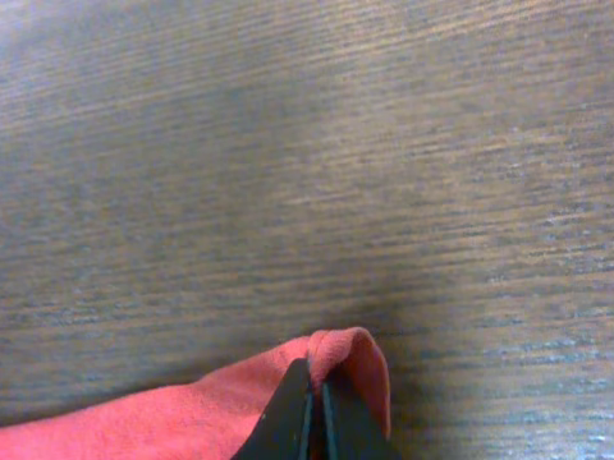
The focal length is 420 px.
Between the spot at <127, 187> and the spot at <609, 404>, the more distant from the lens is the spot at <127, 187>.
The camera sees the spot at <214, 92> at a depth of 13.9 cm.
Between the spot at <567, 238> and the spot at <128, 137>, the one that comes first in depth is the spot at <567, 238>.
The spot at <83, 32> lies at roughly 16.1 cm from the camera.
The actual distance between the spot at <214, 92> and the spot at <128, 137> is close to 3.3 cm.
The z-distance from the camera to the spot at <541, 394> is 9.6 cm.
